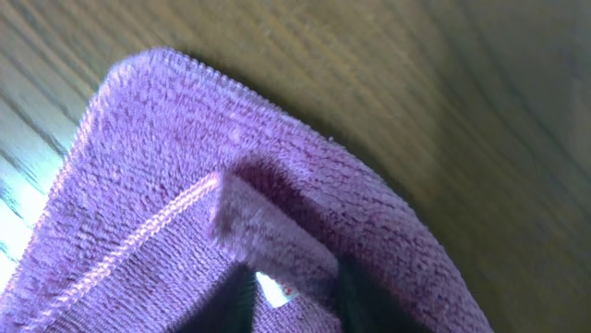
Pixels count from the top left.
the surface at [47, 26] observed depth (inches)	4.4
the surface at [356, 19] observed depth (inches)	4.8
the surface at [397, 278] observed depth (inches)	4.5
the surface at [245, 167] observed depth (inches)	4.4
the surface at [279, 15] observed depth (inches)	4.7
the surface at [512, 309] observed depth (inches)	5.3
